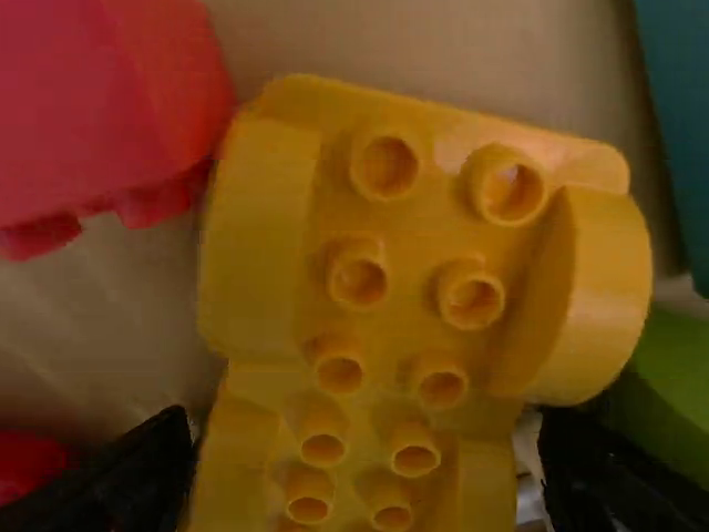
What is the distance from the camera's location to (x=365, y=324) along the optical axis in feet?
0.212

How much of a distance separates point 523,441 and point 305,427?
0.053 m

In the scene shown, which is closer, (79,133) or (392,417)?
(79,133)

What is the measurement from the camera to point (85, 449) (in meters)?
0.111

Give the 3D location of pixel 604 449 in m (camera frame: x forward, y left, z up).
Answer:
(0.070, -0.039, -0.029)

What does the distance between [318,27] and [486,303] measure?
0.165ft

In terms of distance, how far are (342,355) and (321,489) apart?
2.9 centimetres

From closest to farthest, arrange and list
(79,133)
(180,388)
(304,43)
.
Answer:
(79,133) < (304,43) < (180,388)

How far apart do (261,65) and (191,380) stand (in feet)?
0.233

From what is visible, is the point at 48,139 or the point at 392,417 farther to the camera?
the point at 392,417

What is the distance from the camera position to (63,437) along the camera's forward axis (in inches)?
4.31

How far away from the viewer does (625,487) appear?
63 millimetres

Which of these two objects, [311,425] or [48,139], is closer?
[48,139]

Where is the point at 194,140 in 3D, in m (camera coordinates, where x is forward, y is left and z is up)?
(0.051, 0.020, 0.015)

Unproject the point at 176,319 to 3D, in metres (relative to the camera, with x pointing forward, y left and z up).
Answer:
(0.094, 0.041, -0.011)

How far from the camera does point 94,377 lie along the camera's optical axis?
101 millimetres

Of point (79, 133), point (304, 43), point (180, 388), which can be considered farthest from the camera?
point (180, 388)

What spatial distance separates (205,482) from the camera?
2.89 inches

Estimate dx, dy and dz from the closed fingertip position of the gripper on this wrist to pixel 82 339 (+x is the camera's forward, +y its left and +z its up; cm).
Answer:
(0.1, 6.4, 1.9)

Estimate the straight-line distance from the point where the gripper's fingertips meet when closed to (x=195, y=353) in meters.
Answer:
0.042

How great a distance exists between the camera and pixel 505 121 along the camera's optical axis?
0.056 meters

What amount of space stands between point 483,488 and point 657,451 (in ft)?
0.092

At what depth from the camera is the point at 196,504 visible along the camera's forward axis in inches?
2.92

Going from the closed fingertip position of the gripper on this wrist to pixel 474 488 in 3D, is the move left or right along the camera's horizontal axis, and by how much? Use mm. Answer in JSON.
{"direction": "right", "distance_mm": 19}

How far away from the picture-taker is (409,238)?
6.0 cm

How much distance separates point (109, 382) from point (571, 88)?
0.379 feet
